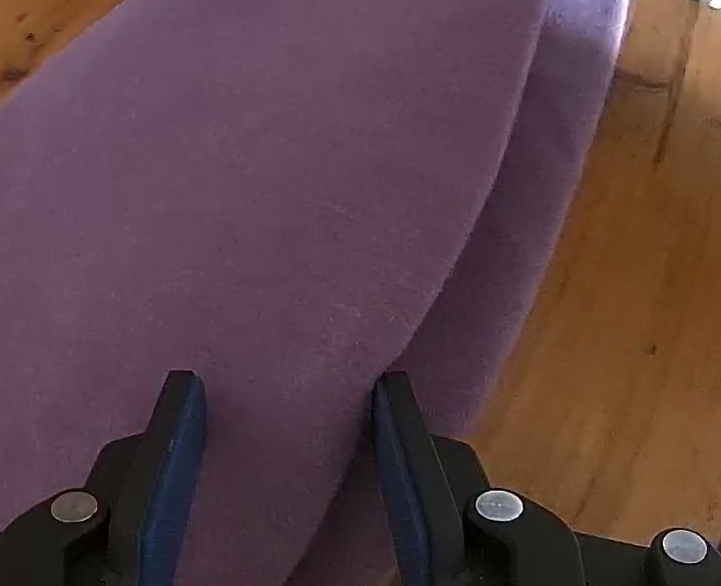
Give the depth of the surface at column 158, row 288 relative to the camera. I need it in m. ~0.132 m
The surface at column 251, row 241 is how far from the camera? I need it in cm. ~13.5 cm
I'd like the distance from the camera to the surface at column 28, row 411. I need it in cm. ~12.3 cm
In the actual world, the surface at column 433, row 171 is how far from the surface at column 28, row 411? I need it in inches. ~4.2 in
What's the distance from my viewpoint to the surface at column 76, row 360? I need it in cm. ~12.7 cm
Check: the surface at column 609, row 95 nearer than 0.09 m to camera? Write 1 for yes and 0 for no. 0
